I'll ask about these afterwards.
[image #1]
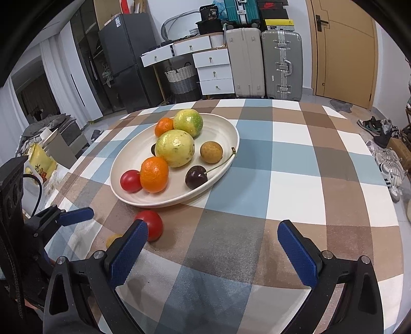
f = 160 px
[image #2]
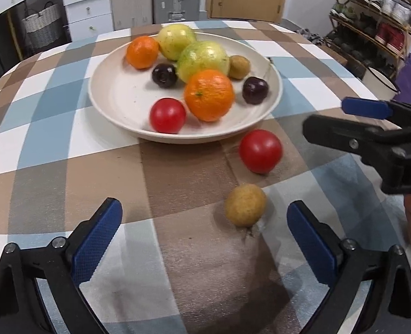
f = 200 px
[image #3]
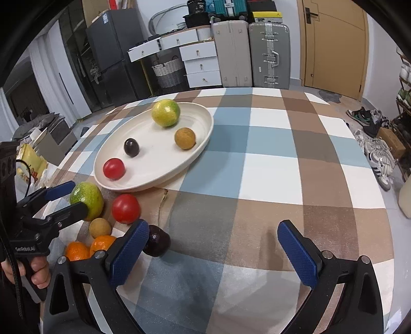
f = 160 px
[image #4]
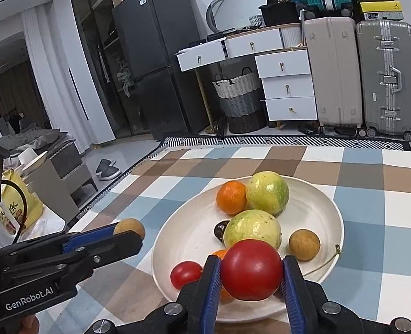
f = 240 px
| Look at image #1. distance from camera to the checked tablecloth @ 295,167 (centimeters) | 17.9 |
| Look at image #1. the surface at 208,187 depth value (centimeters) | 15.9 |
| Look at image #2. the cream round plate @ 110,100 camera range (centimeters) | 17.4 |
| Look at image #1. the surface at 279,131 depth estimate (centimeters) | 23.6 |
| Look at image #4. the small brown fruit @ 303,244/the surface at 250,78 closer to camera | small brown fruit @ 303,244 |
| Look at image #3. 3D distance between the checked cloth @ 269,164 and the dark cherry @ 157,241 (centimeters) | 14.0 |
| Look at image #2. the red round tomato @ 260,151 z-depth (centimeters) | 13.1 |
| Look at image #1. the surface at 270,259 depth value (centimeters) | 11.7 |
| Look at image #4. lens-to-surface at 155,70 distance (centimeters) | 194.4 |
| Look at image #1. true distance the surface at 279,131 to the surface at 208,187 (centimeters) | 16.4 |
